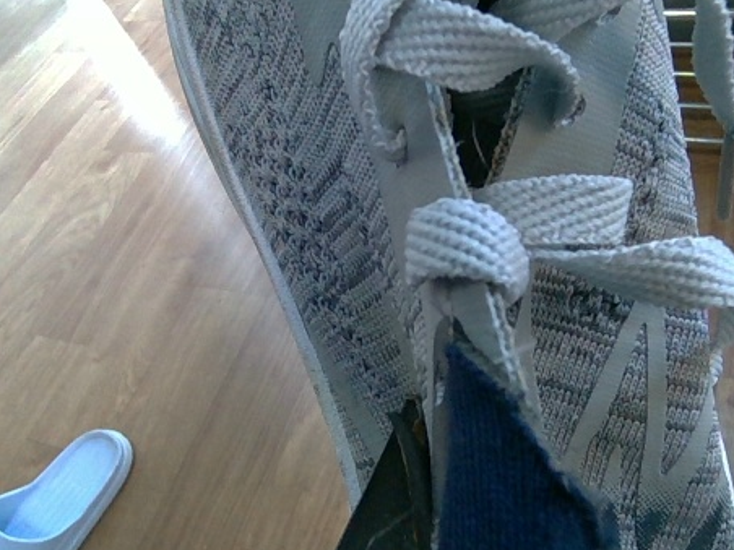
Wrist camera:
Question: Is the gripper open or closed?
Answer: The gripper appears to be closed on part of the item in front of it.

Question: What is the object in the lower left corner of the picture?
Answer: It is a pale blue slide sandal.

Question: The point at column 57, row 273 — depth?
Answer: 93.2 centimetres

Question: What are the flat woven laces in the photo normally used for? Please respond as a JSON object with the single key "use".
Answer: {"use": "fastening a shoe"}

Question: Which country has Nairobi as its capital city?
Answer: Kenya

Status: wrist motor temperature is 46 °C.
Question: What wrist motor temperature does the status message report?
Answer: The reported wrist motor temperature is 46 °C.

